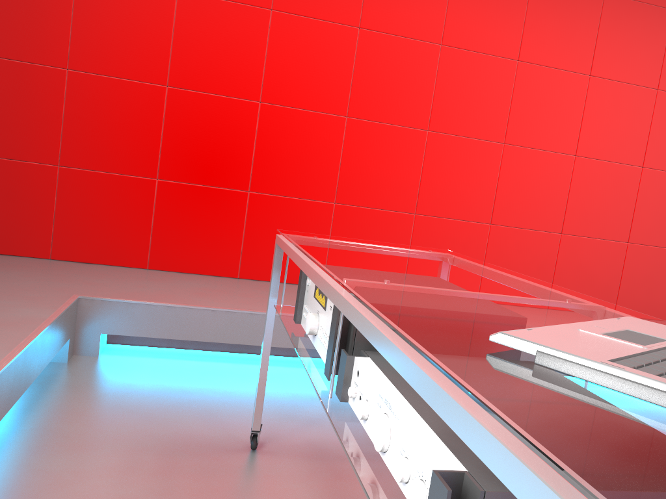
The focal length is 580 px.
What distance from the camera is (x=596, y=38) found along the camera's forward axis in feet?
11.7

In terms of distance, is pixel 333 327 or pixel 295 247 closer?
pixel 333 327

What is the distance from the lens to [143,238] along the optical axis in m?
3.16

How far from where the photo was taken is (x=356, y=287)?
855 mm

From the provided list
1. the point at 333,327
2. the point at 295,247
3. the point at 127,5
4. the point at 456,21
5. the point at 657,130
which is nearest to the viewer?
the point at 333,327

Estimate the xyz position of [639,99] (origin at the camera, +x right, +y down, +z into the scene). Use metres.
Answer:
(1.96, -0.96, 3.69)

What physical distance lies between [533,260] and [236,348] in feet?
6.61

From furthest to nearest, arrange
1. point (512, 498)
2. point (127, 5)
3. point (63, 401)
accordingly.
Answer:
1. point (127, 5)
2. point (63, 401)
3. point (512, 498)

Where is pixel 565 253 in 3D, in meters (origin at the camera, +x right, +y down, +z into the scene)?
(1.50, 0.02, 3.72)

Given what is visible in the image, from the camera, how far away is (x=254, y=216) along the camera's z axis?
328 centimetres

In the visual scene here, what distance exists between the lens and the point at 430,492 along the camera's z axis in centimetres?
56

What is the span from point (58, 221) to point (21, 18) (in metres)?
1.03

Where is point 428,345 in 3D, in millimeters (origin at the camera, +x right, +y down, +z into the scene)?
(94, 94, 568)

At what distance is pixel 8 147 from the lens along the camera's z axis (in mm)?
2967

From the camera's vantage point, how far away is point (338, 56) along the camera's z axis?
10.7ft

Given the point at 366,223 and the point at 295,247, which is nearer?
the point at 295,247

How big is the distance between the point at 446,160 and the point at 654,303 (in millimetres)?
1808

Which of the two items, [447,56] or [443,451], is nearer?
[443,451]

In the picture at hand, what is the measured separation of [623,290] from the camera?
3847 mm

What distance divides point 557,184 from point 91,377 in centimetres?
289

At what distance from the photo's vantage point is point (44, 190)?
9.93 ft

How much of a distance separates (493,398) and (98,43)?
312cm

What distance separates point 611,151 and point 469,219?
3.45 ft
